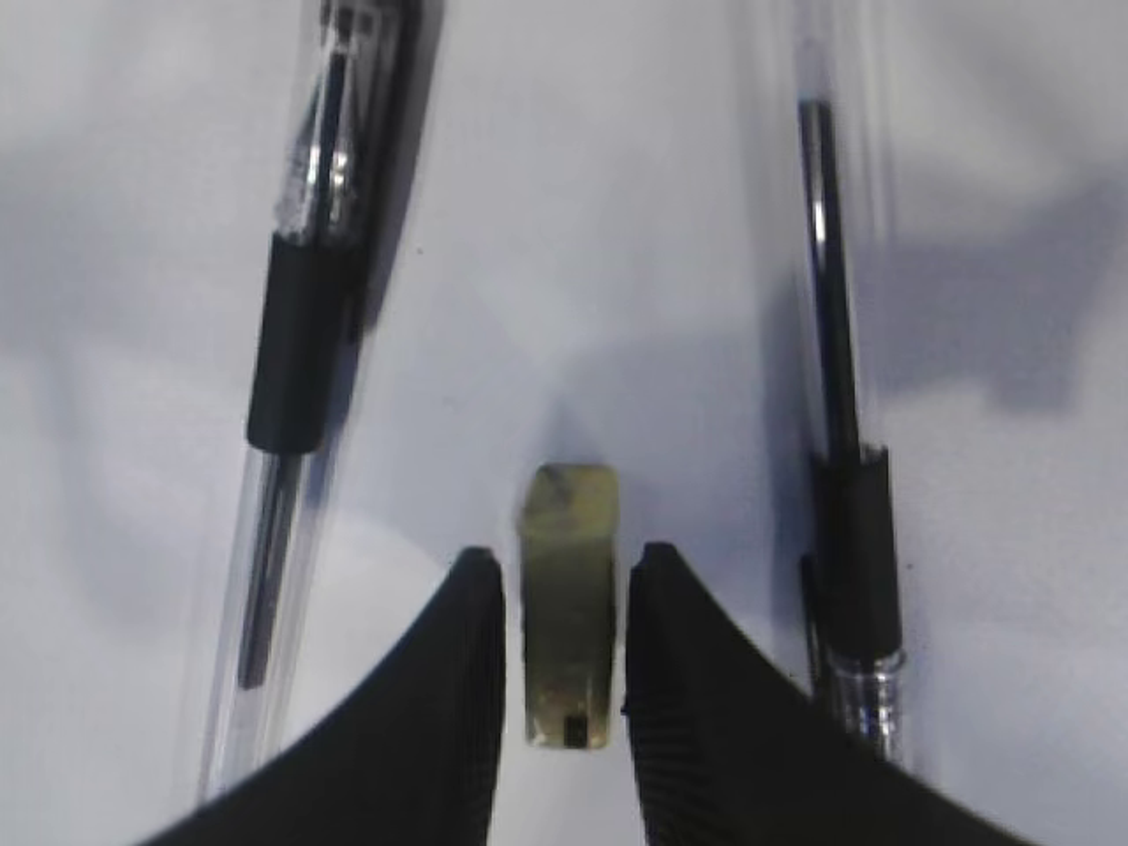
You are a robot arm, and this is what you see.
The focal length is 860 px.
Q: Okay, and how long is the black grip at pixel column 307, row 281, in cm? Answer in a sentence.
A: The length of the black grip at pixel column 307, row 281 is about 2.9 cm.
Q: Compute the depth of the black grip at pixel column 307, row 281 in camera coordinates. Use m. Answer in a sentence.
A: The range from the camera to the black grip at pixel column 307, row 281 is 0.113 m.
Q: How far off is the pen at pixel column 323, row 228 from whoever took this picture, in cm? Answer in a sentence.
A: The pen at pixel column 323, row 228 sits 11.2 cm from the camera.
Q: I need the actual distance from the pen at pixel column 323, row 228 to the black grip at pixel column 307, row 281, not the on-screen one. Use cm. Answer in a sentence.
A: The distance from the pen at pixel column 323, row 228 to the black grip at pixel column 307, row 281 is 0.7 cm.
